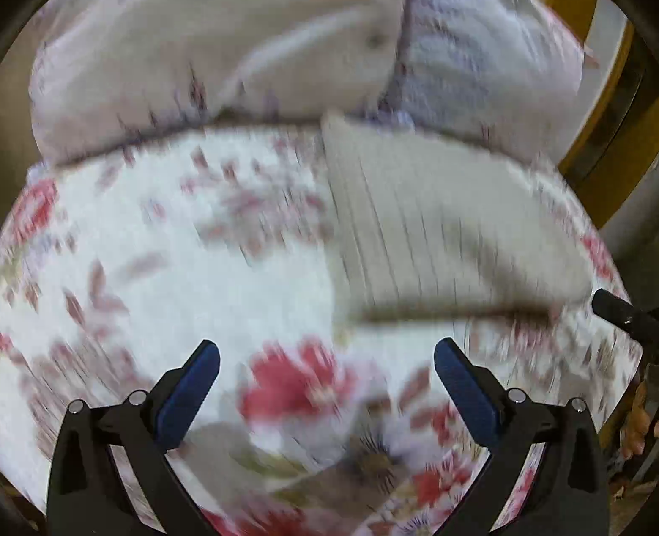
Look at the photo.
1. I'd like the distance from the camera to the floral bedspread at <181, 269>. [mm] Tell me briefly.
It's 174 mm away.
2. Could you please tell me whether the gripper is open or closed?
The gripper is open.
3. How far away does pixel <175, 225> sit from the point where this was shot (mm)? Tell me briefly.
Maybe 192 mm.
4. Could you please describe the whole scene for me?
The view looks down on a white surface covered in fabric with pink, red and purple flowers, with pillow-like shapes along the far side. A folded beige ribbed or striped cloth lies on the fabric towards the right. Two dark gripper fingers with blue pads reach in from the bottom, and part of another dark device shows at the right edge near what looks like a hand.
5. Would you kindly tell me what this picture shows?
It shows a black gripper with blue pads above a floral-patterned fabric surface, with a folded beige cloth lying on it.
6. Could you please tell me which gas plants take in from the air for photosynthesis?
Carbon dioxide.
